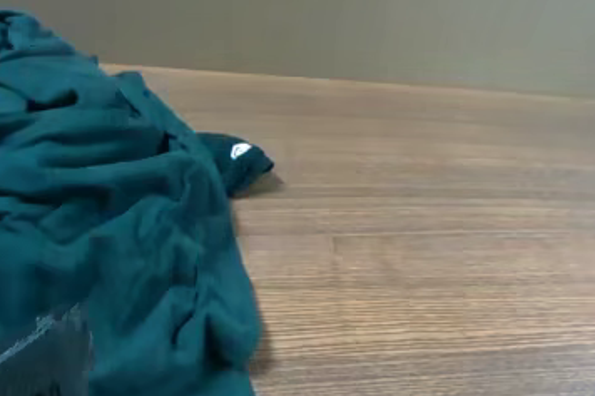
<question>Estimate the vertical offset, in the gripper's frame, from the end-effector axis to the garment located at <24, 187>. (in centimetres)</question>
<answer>down: 7.4</answer>
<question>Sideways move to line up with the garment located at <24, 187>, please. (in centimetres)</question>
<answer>left: 17.3</answer>
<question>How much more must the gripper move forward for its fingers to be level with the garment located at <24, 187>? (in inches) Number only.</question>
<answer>6.7</answer>
